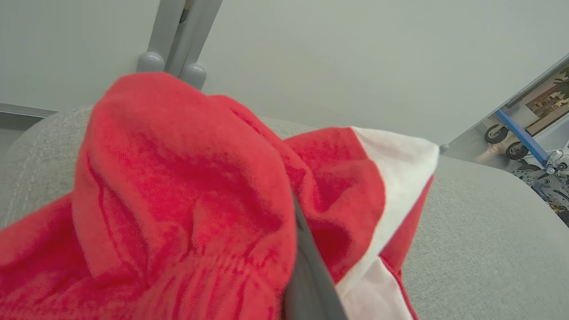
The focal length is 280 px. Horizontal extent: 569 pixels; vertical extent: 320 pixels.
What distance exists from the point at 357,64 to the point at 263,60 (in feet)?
0.552

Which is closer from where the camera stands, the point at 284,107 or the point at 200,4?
the point at 200,4

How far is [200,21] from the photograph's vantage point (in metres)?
0.361

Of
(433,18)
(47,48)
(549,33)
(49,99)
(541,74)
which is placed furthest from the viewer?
(541,74)

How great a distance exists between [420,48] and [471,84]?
0.663ft

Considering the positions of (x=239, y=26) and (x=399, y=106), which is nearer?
(x=239, y=26)

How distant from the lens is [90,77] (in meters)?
0.365

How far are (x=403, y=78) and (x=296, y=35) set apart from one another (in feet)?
0.819

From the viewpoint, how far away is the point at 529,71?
632 mm

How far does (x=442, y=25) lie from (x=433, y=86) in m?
0.143

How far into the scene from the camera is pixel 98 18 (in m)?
0.313

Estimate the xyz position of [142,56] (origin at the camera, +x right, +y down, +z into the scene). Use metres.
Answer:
(-0.197, -0.144, 0.365)

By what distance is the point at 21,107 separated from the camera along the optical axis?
1.244 feet

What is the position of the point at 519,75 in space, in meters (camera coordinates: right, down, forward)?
(0.514, -0.186, 0.633)

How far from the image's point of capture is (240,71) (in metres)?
0.439

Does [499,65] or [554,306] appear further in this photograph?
[499,65]

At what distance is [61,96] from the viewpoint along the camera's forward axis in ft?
1.216

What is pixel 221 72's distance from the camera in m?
0.428

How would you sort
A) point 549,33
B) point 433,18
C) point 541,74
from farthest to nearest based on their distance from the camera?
point 541,74
point 549,33
point 433,18

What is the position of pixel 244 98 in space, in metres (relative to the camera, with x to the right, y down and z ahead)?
(-0.071, -0.108, 0.483)

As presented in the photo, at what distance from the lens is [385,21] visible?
1.438 ft

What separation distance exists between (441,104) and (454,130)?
0.147m

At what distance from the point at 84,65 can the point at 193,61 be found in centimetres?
14.7
